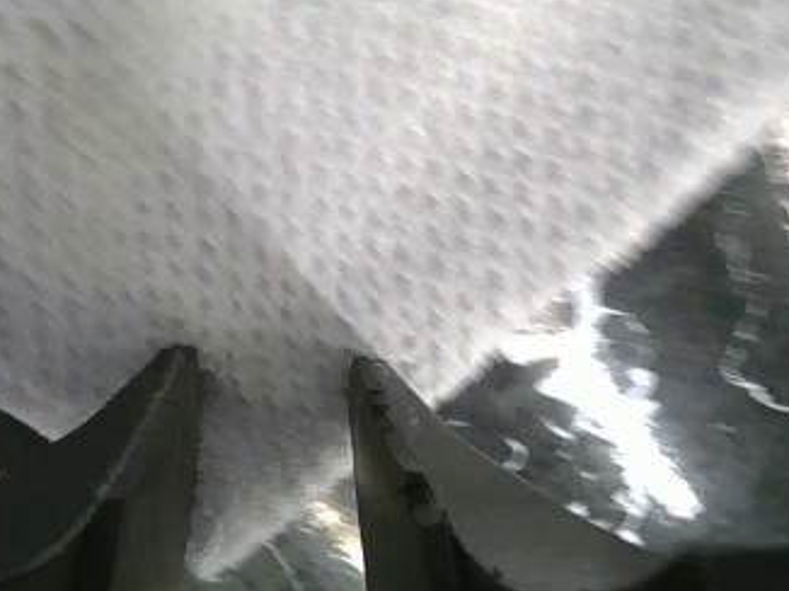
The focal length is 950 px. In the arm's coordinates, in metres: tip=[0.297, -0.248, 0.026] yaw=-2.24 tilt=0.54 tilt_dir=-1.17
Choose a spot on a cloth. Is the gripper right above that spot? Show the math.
Cloth: pixel (272, 20)
Spot straight below the gripper: (271, 381)
Error right in the image ≈ 0.001 m
Error up in the image ≈ 0.055 m
Image right, in the arm's axes = (cos(yaw), sin(yaw)) = (cos(-2.24), sin(-2.24)) = (-0.620, -0.784)
Image up, in the arm's axes = (-sin(yaw), cos(yaw)) = (0.784, -0.620)
Move = error right × image right + error up × image up = 0.001 × (-0.620, -0.784) + 0.055 × (0.784, -0.620) = (0.042, -0.035) m
Target = tip + move = (0.297, -0.248) + (0.042, -0.035) = (0.339, -0.283) m
Distance to move = √(0.042² + (-0.035)²) = 0.055 m
Lined up (within 0.02 m)? 0.055 ≥ 0.02, so no
